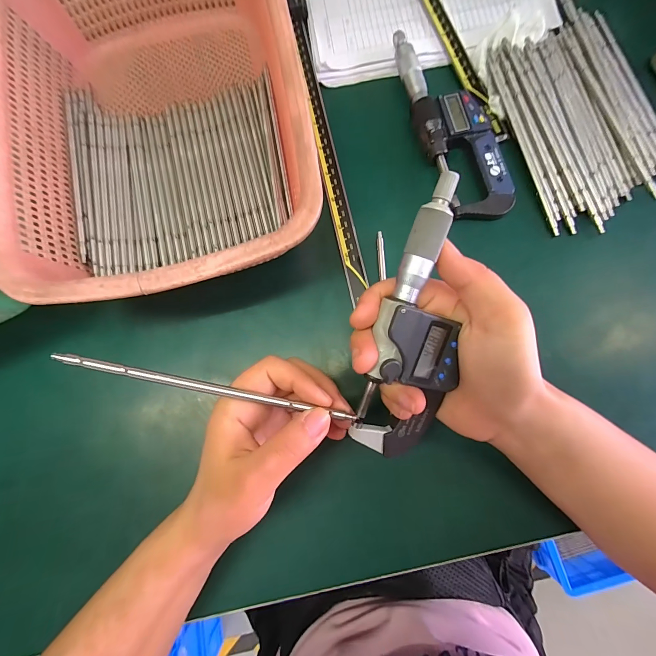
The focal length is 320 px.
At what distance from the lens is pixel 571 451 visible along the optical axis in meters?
0.172

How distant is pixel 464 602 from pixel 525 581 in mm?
139

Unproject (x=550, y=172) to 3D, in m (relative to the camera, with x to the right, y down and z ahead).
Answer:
(0.181, -0.126, 0.264)

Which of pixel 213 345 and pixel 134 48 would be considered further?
pixel 134 48

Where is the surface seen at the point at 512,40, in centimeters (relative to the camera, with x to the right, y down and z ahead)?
(15.6, -24.3, 27.4)

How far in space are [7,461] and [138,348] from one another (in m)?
0.140

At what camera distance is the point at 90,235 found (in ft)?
0.868

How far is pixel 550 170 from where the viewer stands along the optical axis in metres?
0.264

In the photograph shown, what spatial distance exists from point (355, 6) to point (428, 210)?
0.283 metres

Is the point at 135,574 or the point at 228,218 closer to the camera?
the point at 135,574

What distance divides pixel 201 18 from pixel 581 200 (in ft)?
1.218

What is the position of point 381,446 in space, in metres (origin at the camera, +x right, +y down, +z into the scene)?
(0.032, 0.072, 0.198)

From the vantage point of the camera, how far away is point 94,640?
179 mm

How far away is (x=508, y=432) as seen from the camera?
0.177 m

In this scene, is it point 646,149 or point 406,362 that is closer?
point 406,362

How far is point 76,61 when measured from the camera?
29.9 centimetres

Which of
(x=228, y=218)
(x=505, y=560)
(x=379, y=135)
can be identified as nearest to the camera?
(x=228, y=218)

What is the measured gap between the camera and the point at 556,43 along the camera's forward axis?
0.277m

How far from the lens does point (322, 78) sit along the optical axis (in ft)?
0.968

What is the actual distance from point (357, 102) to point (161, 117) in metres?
0.176

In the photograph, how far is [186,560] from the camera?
0.585 feet

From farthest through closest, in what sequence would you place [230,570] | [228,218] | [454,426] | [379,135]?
[379,135], [228,218], [230,570], [454,426]

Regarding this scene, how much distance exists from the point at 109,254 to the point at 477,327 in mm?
276
